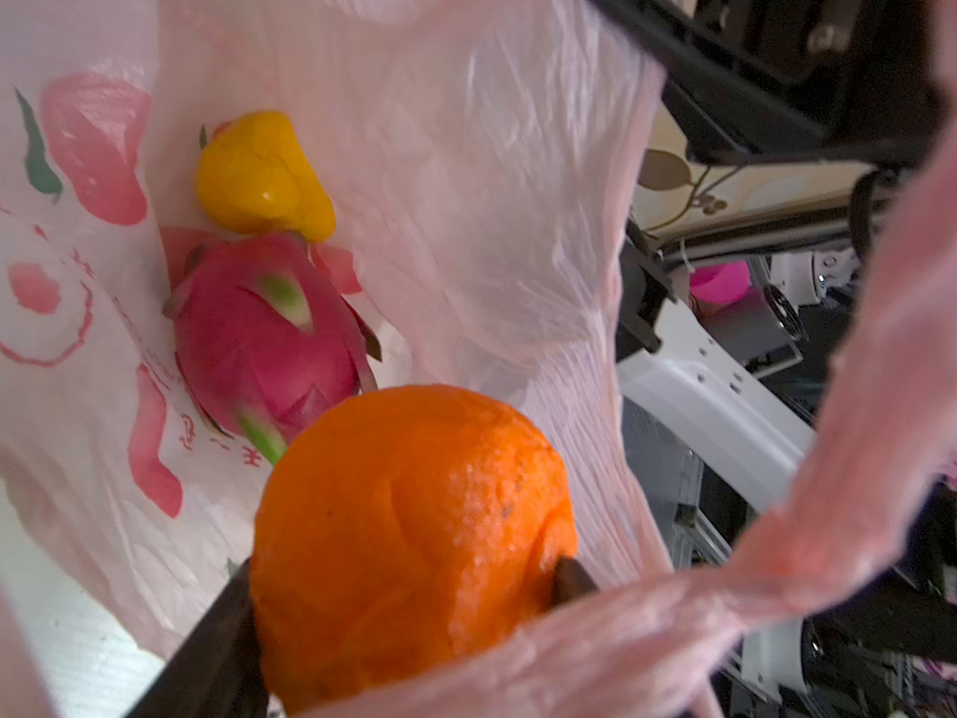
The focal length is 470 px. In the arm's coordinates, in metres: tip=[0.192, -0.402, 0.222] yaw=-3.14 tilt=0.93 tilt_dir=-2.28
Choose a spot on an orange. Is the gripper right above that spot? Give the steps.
Orange: pixel (411, 555)
Where the gripper would land: (407, 589)
Gap right in the image ~ -0.018 m
Gap up in the image ~ 0.014 m
Image right, in the arm's axes = (cos(yaw), sin(yaw)) = (cos(-3.14), sin(-3.14)) = (-1.000, -0.002)
Image up, in the arm's axes = (-sin(yaw), cos(yaw)) = (0.002, -1.000)
Move = gap right * image right + gap up * image up = -0.018 * (-1.000, -0.002) + 0.014 * (0.002, -1.000) = (0.018, -0.014) m
Goal = tip + move = (0.192, -0.402) + (0.018, -0.014) = (0.210, -0.416) m
Distance to move = sqrt(0.018**2 + (-0.014)**2) = 0.023 m
Lined up (within 0.02 m)? 0.023 >= 0.02, so no
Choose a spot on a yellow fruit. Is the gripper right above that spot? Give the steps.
Yellow fruit: pixel (260, 180)
Where the gripper would land: (407, 589)
Gap right in the image ~ 0.028 m, after correcting for the viewing angle (in raw pixels, the point is left of the landing spot)
Gap up in the image ~ 0.147 m
Image right, in the arm's axes = (cos(yaw), sin(yaw)) = (cos(-3.14), sin(-3.14)) = (-1.000, -0.002)
Image up, in the arm's axes = (-sin(yaw), cos(yaw)) = (0.002, -1.000)
Move = gap right * image right + gap up * image up = 0.028 * (-1.000, -0.002) + 0.147 * (0.002, -1.000) = (-0.028, -0.147) m
Goal = tip + move = (0.192, -0.402) + (-0.028, -0.147) = (0.164, -0.549) m
Distance to move = sqrt((-0.028)**2 + (-0.147)**2) = 0.150 m
Lined up (within 0.02 m)? 0.150 >= 0.02, so no
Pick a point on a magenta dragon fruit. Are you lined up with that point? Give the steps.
Magenta dragon fruit: pixel (264, 341)
Where the gripper would land: (407, 589)
Gap right in the image ~ 0.022 m, after correcting for the viewing angle (in raw pixels, the point is left of the landing spot)
Gap up in the image ~ 0.062 m
Image right, in the arm's axes = (cos(yaw), sin(yaw)) = (cos(-3.14), sin(-3.14)) = (-1.000, -0.002)
Image up, in the arm's axes = (-sin(yaw), cos(yaw)) = (0.002, -1.000)
Move = gap right * image right + gap up * image up = 0.022 * (-1.000, -0.002) + 0.062 * (0.002, -1.000) = (-0.022, -0.062) m
Goal = tip + move = (0.192, -0.402) + (-0.022, -0.062) = (0.170, -0.464) m
Distance to move = sqrt((-0.022)**2 + (-0.062)**2) = 0.066 m
Lined up (within 0.02 m)? 0.066 >= 0.02, so no
